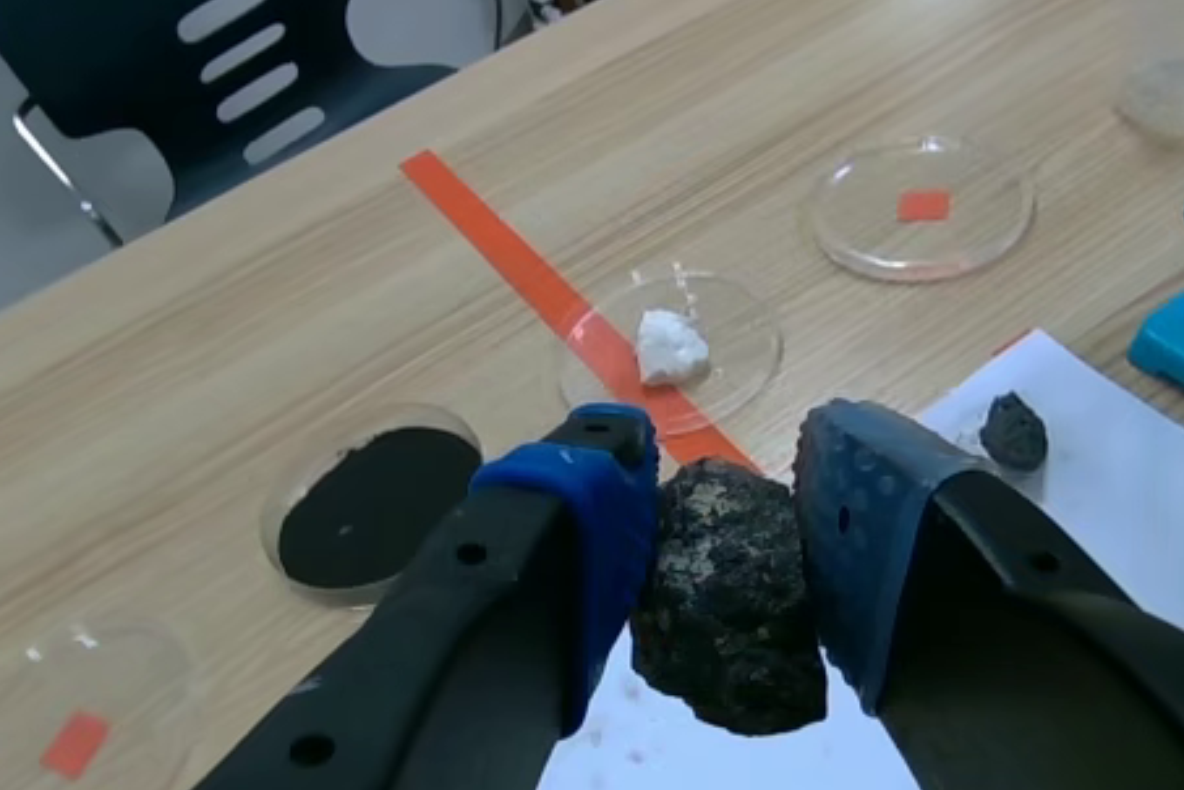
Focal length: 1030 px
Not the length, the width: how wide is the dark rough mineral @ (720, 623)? 2.2cm
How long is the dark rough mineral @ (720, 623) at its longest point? 3.8cm
